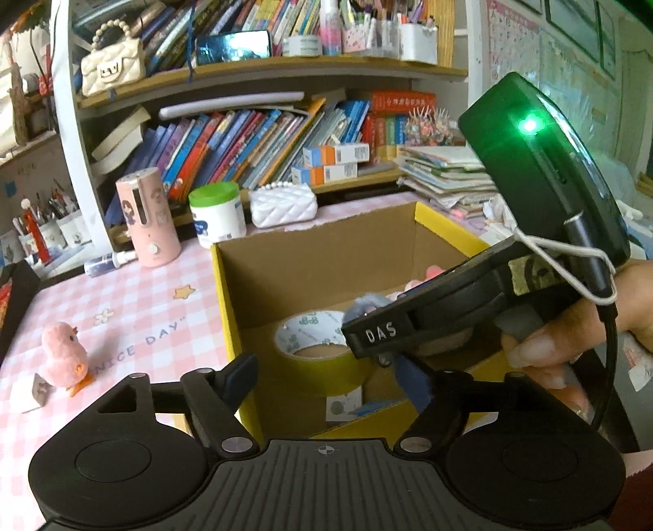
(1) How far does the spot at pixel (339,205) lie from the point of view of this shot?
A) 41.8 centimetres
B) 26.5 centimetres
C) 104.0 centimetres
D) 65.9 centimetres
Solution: D)
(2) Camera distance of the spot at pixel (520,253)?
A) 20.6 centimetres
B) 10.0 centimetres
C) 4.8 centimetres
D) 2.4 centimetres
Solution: B)
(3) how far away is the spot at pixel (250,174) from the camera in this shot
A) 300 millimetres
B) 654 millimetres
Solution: B)
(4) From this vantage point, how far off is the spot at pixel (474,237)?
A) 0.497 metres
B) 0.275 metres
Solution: B)
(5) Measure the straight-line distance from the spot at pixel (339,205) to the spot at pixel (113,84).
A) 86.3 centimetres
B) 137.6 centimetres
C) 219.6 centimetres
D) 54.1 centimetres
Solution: D)
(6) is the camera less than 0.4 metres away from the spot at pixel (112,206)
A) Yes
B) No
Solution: B)
